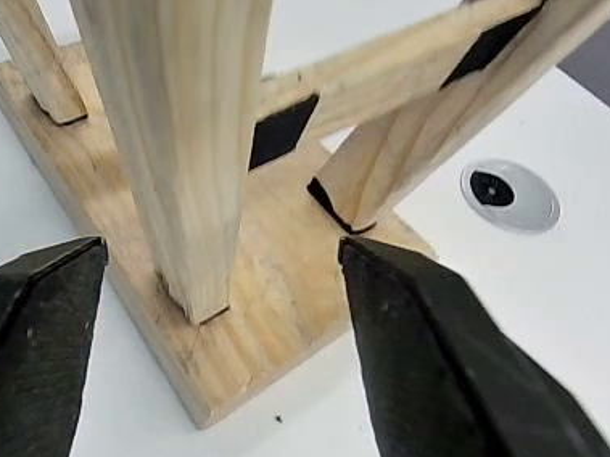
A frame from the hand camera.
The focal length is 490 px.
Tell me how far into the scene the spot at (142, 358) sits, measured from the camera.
about 21.3 cm

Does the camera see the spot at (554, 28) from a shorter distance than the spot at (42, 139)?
yep

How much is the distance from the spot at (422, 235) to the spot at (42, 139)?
about 21.5 cm

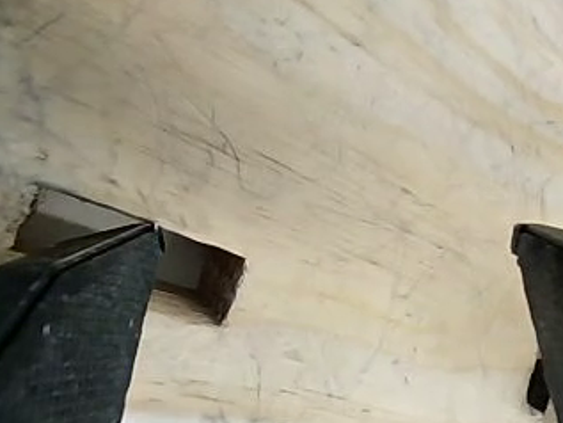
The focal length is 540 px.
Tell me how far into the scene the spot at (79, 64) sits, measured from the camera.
about 9.7 cm

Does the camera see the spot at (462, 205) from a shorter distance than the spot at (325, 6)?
nope

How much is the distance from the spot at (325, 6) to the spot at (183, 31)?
about 3.3 cm

